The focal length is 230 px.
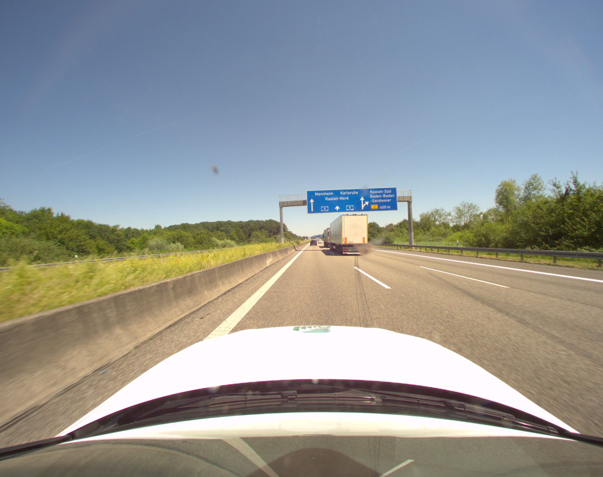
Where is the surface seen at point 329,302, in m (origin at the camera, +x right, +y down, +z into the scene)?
(0.72, 1.56, 5.77)

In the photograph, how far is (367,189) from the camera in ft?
112

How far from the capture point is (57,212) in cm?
6031

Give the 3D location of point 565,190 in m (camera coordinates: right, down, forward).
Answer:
(19.06, -3.39, 16.08)

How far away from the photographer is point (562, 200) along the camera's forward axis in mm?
16182

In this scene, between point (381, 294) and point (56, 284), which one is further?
point (381, 294)

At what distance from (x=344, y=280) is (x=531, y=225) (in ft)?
71.3

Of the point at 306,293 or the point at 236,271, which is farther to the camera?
the point at 236,271

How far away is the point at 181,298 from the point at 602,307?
904 centimetres

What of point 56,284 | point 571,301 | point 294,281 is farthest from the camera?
point 294,281

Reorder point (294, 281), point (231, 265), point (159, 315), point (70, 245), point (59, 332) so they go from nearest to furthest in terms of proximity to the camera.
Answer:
point (59, 332)
point (159, 315)
point (231, 265)
point (294, 281)
point (70, 245)

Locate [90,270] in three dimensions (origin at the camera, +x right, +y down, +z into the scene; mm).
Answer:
(-3802, 570, 4329)

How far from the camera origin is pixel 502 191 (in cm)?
4303

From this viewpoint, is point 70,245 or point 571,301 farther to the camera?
point 70,245

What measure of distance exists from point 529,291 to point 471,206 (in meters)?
59.4

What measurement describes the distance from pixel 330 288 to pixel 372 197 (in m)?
29.7

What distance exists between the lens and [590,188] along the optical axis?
15.2 meters

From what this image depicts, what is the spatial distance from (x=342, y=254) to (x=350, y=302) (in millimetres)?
18741

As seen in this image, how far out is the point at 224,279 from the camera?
24.1 ft

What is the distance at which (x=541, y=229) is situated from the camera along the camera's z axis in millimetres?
17033

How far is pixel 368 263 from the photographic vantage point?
1475 centimetres

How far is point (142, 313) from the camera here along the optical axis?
389cm

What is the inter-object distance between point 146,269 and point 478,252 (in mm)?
25150
